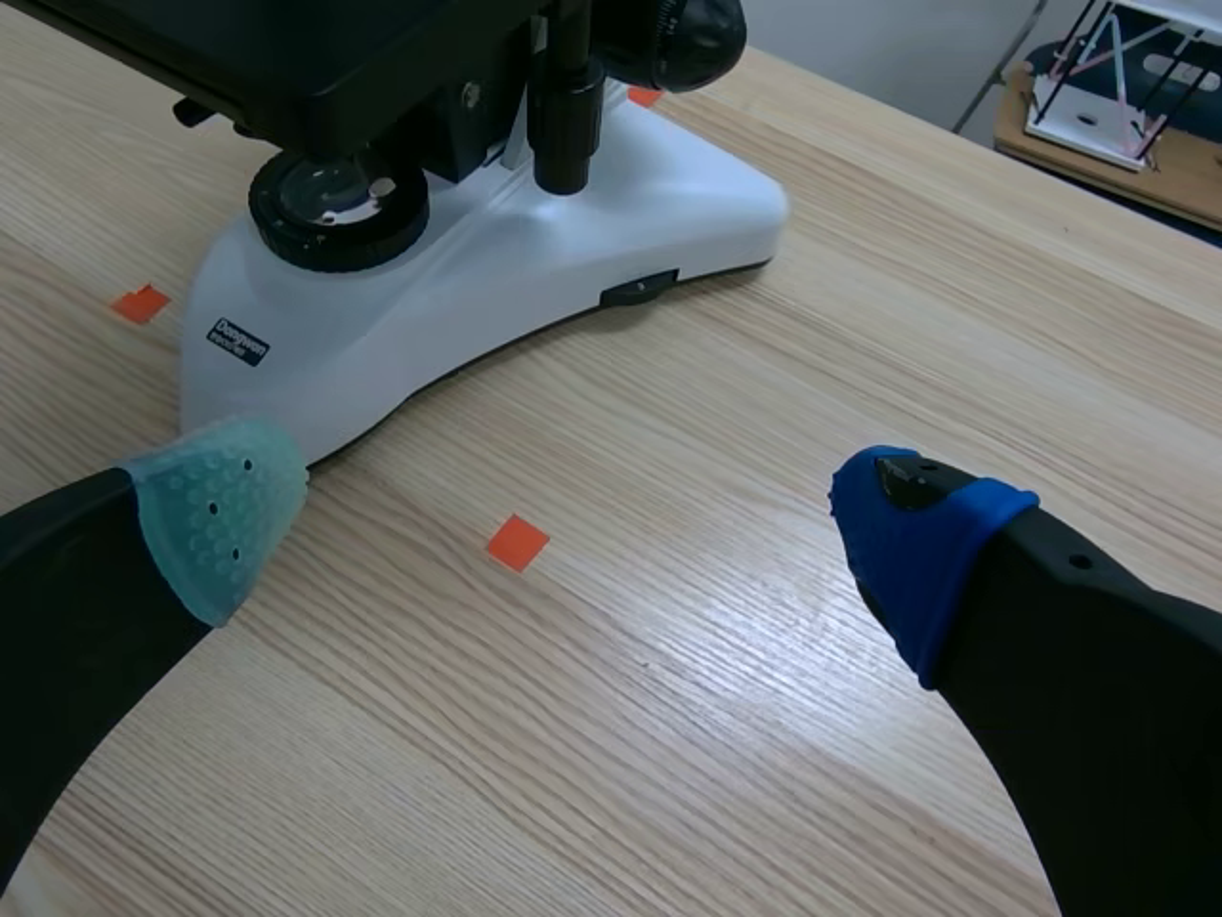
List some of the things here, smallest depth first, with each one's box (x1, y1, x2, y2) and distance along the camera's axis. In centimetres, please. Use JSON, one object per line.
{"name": "white and black microscope", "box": [8, 0, 787, 462], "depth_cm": 28.1}
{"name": "orange tape square", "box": [489, 514, 550, 573], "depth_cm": 30.5}
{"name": "orange tape square", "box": [113, 285, 170, 325], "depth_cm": 34.5}
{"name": "white metal stand", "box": [1025, 76, 1146, 172], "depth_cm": 99.3}

